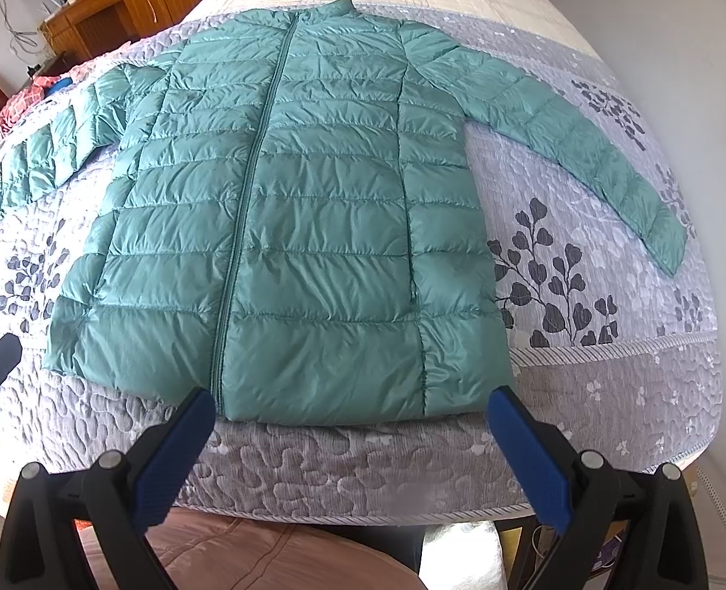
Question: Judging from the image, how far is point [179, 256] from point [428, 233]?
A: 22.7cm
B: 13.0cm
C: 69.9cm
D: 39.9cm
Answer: A: 22.7cm

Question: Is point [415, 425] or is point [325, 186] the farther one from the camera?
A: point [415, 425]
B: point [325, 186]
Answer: B: point [325, 186]

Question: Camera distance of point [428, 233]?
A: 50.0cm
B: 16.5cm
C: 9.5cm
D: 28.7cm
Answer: D: 28.7cm

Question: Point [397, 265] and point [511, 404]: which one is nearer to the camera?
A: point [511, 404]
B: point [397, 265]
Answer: A: point [511, 404]

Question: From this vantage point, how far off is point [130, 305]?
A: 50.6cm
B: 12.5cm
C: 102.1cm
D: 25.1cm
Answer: D: 25.1cm

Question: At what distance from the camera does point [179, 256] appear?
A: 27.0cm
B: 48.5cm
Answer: A: 27.0cm

